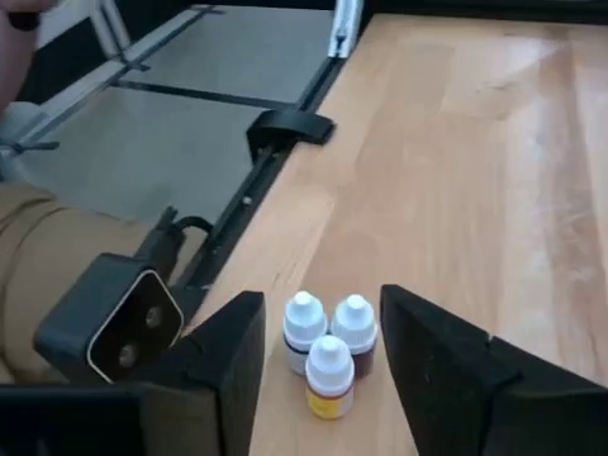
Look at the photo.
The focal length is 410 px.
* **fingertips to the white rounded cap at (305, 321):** 4 cm
